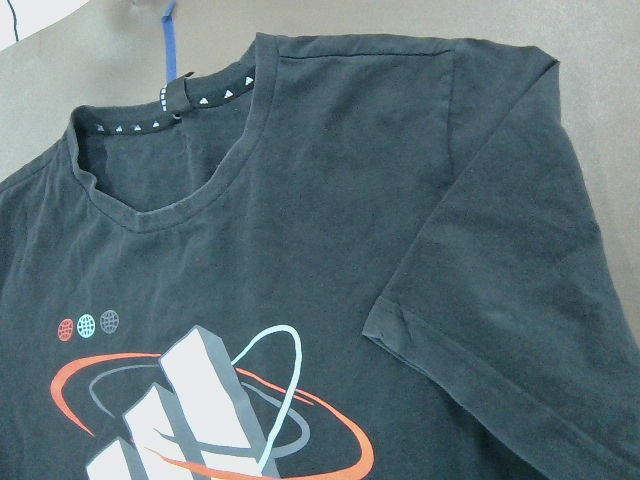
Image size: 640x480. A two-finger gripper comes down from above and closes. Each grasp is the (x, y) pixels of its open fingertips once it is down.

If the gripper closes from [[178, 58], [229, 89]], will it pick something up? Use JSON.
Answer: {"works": false, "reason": "slips"}

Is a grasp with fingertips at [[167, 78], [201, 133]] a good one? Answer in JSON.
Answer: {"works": true}

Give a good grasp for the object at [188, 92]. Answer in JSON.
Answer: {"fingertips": [[159, 86], [208, 121]]}

